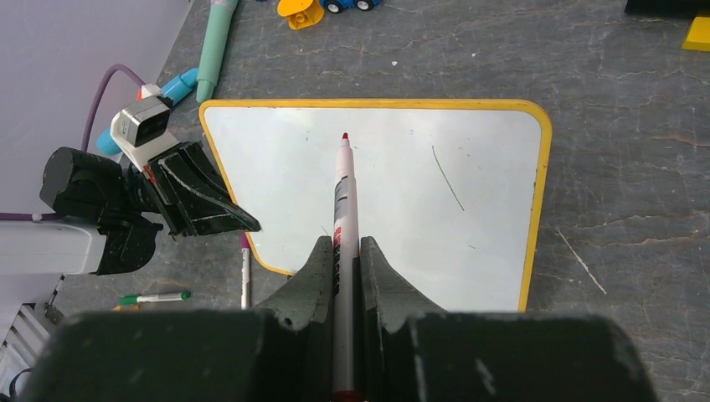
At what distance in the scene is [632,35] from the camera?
35.7 centimetres

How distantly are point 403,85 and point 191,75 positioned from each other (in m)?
0.370

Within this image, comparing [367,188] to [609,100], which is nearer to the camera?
[367,188]

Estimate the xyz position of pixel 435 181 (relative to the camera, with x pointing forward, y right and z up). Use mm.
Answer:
(265, 60, 16)

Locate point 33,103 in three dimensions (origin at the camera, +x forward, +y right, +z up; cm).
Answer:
(59.8, -53.3, 16.5)

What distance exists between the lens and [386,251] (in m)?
0.336

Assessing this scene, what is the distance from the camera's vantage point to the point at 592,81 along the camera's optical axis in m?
0.362

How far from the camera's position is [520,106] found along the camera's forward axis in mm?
210

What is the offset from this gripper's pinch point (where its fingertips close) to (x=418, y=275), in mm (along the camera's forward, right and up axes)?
(184, 61, -51)

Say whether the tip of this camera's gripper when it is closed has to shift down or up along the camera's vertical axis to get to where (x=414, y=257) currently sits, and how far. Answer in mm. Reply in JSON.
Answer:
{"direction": "down", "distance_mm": 32}

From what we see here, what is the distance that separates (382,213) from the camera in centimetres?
31.0

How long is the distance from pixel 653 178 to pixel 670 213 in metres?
0.033

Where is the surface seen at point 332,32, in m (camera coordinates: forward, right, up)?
(0.522, -0.030, 0.247)

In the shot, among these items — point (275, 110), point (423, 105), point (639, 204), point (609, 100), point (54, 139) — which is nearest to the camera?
point (423, 105)

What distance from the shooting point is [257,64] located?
1.870ft

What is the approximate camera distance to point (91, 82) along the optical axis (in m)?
0.654

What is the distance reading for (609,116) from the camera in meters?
0.347

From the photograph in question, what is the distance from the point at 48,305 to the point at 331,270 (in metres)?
0.826

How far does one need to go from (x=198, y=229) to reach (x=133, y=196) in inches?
3.49

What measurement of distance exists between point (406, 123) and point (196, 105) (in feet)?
1.573

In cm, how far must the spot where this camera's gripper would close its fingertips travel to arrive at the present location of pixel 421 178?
13.6

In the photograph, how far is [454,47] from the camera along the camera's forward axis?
434 mm

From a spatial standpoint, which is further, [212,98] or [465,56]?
[212,98]

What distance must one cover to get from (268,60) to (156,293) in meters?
0.395

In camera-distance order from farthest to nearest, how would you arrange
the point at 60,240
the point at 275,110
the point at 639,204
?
the point at 60,240 → the point at 639,204 → the point at 275,110

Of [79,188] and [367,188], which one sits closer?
[367,188]

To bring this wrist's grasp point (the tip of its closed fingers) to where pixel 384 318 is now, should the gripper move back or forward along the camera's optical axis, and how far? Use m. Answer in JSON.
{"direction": "back", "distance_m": 0.080}
